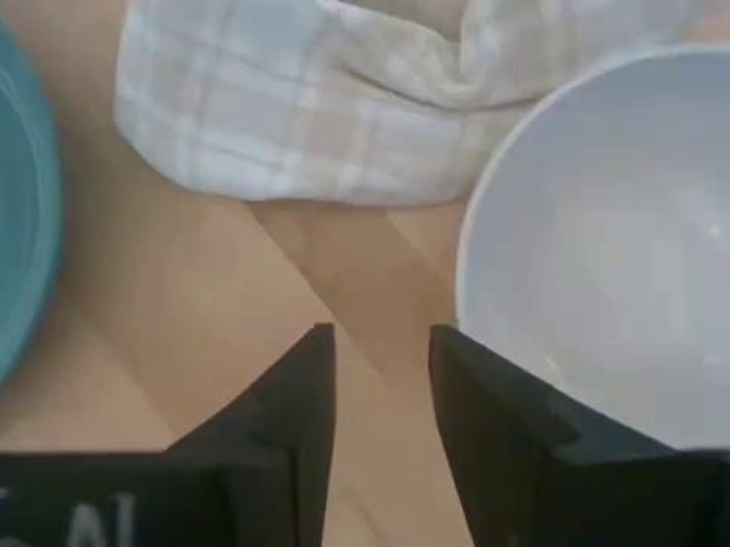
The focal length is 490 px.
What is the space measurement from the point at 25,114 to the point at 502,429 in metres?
0.231

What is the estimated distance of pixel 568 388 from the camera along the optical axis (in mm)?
229

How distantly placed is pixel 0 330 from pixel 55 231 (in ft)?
0.185

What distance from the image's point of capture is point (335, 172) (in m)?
0.207

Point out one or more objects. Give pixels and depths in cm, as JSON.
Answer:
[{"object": "white bowl", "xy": [657, 242], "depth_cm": 23.2}]

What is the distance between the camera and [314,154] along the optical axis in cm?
20.7

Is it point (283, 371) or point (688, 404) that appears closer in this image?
point (283, 371)

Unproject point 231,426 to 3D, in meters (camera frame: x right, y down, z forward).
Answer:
(-0.017, 0.020, 0.063)

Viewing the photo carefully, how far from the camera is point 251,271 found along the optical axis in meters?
0.229

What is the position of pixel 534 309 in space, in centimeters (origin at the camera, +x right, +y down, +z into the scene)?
(7.7, 1.6, 23.0)

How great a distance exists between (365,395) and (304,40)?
156 millimetres

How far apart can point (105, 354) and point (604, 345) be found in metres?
0.231

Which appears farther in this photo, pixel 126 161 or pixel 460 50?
pixel 126 161

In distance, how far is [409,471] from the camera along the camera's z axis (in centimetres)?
22.8

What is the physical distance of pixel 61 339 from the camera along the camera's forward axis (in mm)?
226

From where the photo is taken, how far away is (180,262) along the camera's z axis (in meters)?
0.228

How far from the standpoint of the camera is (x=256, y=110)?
0.672 feet

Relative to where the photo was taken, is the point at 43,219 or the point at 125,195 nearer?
the point at 43,219
